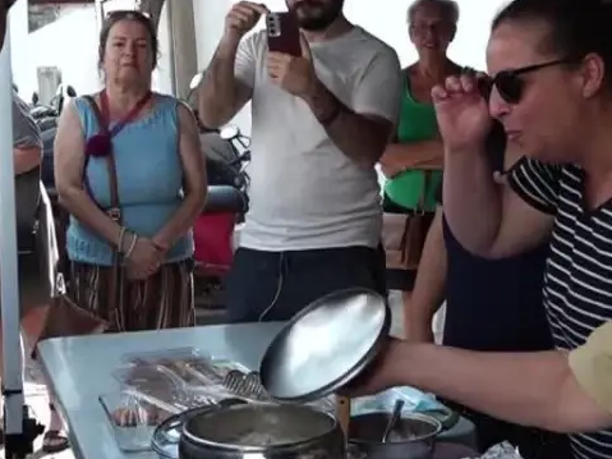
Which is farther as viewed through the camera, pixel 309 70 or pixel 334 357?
pixel 309 70

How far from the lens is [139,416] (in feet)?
7.06

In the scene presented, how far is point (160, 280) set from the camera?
4240 millimetres

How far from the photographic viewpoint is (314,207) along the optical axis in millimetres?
3337

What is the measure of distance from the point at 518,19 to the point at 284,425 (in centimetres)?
96

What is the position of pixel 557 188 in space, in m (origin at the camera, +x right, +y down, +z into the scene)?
(0.48, -0.08, 2.43)

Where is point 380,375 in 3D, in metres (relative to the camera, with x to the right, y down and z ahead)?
(0.11, 0.21, 1.85)

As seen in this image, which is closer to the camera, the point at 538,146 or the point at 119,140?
the point at 538,146

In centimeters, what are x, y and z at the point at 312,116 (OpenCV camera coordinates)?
(2, -30, 335)

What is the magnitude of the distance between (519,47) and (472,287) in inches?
25.4

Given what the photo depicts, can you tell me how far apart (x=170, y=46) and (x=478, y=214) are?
28.2 feet

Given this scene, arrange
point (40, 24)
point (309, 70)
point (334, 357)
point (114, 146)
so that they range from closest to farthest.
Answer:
point (334, 357), point (309, 70), point (114, 146), point (40, 24)

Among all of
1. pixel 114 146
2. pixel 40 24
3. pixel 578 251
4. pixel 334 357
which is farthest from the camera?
pixel 40 24

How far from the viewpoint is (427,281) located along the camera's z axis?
11.5 ft

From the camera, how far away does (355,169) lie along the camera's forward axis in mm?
3355

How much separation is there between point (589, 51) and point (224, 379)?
898mm

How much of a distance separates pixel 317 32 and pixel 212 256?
145 inches

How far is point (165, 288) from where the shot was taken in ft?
14.0

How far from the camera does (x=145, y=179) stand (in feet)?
13.6

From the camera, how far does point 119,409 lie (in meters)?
2.19

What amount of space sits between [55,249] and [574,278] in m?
3.49

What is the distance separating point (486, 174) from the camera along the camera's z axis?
2.67 metres

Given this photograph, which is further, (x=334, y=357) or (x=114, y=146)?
(x=114, y=146)
